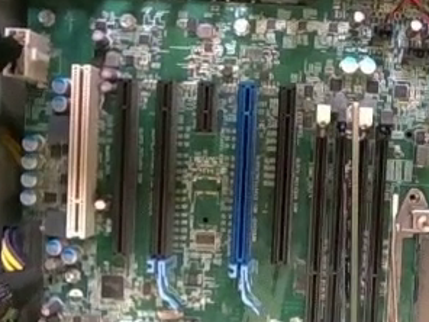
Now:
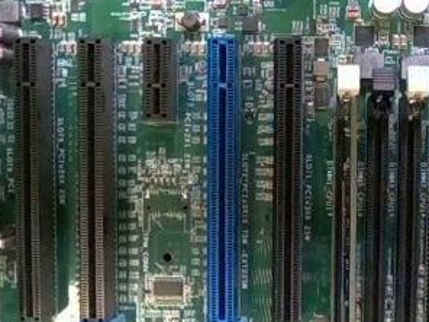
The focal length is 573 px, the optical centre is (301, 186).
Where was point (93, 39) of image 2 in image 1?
[167, 81]
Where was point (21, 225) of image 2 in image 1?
[116, 195]
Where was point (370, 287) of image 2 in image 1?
[333, 243]
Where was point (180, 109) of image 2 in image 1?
[218, 126]
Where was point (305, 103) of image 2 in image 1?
[297, 126]
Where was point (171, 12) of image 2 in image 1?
[215, 64]
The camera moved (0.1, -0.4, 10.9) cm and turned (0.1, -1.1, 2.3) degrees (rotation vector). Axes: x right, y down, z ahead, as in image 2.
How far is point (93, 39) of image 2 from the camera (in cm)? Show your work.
In image 1: (167, 81)
Lens distortion: small
Without the rotation = (167, 81) rotated by (-0.1, 1.1, -2.3) degrees = (175, 88)
Shift in x = 175 - 93 = 82 px
Pixels from centre = 175 - 301 = -126 px
Depth = (focal length * move right - pixels from centre * move ahead) / shift = (573 * 0.1 - (-126) * 10.9) / 82 = (57.3 - (-1373.4)) / 82 = 1430.7 / 82 = 17.4 cm
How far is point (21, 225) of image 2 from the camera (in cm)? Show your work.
In image 1: (116, 195)
Lens distortion: small
Without the rotation = (116, 195) rotated by (-0.1, 1.1, -2.3) degrees = (129, 203)
Shift in x = 129 - 21 = 108 px
Pixels from centre = 129 - 301 = -172 px
Depth = (focal length * move right - pixels from centre * move ahead) / shift = (573 * 0.1 - (-172) * 10.9) / 108 = (57.3 - (-1874.8)) / 108 = 1932.1 / 108 = 17.9 cm
